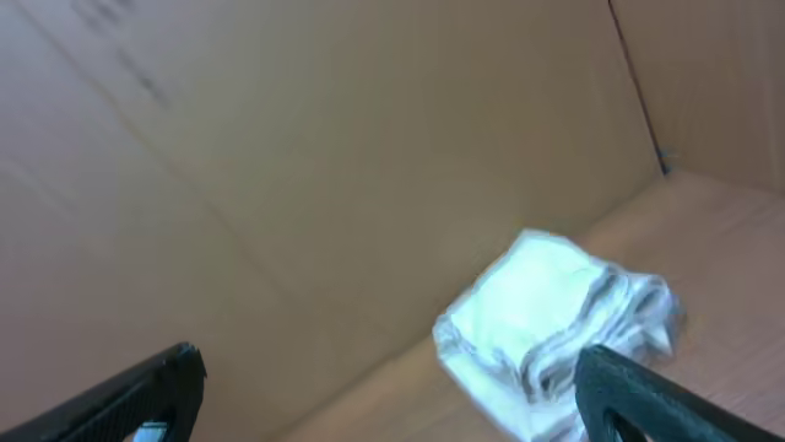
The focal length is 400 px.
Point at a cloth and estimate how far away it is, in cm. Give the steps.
Position in the image: (555, 301)
Edges: (482, 409), (621, 268)
Size in pixels = √((621 − 482)² + (409 − 268)²) = 198 px
True size ≈ 25.0 cm
Distance = focal length × true size / size in pixels = 400 × 25.0 / 198 = 50.5 cm
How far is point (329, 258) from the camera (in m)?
0.629
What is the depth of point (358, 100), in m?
0.562
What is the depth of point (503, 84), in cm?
60.6
